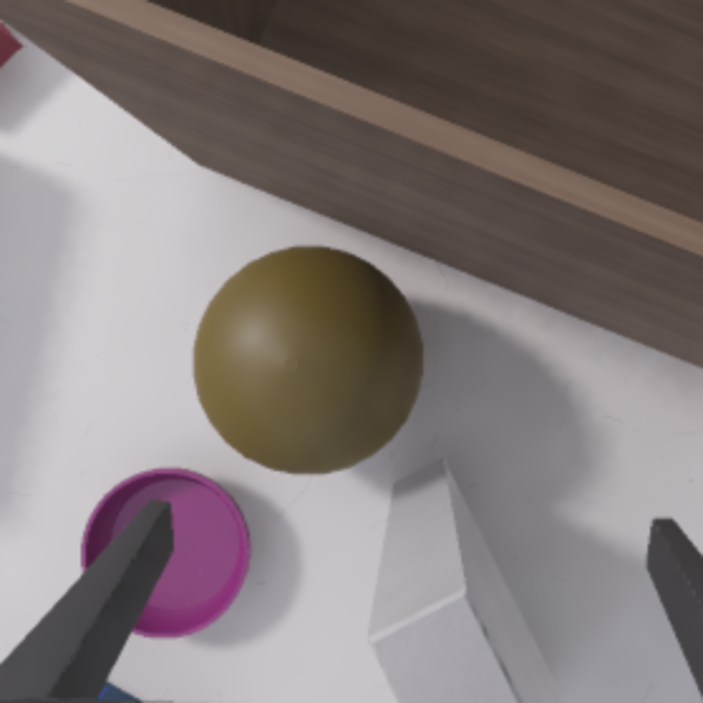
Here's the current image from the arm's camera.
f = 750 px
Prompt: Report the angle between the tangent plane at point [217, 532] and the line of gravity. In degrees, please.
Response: 90

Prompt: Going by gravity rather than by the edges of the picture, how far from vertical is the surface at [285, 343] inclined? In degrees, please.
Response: 81

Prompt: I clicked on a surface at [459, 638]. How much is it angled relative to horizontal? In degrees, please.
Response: 0

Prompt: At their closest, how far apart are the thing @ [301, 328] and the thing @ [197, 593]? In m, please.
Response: 0.023

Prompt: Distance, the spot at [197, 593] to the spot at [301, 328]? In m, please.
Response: 0.115

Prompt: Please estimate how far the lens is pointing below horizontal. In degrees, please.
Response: 84

